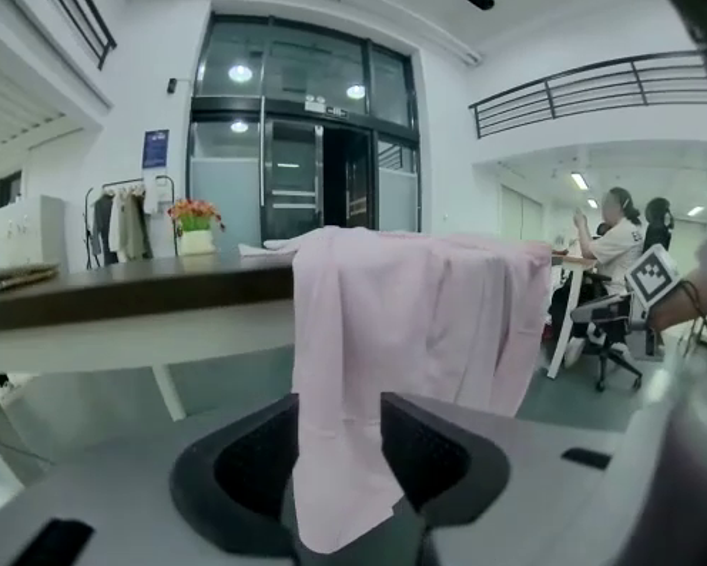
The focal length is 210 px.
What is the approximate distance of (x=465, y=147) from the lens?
3500 mm

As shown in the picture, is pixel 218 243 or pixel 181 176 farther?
pixel 218 243

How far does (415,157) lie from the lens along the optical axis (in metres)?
3.456

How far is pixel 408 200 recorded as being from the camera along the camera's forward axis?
355.0 centimetres

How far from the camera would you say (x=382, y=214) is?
338.7cm

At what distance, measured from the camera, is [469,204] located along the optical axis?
3.764 meters

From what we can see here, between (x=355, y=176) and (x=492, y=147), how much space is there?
8.480 ft

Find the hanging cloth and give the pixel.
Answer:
(406, 320)

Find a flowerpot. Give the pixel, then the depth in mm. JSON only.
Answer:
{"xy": [195, 228], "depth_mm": 579}

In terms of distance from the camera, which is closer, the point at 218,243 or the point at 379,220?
the point at 218,243

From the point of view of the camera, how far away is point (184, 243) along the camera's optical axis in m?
0.561

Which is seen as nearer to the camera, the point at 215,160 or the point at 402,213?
the point at 215,160

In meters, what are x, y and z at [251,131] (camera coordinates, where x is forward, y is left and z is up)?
(2.306, 1.295, 1.984)

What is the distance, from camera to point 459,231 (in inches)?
147.34

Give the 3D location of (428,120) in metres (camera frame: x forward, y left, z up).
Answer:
(3.077, -1.287, 2.737)

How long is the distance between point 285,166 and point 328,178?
809mm

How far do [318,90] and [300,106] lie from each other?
56.2cm

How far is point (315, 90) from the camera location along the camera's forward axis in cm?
256.3

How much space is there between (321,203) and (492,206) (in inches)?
145.39
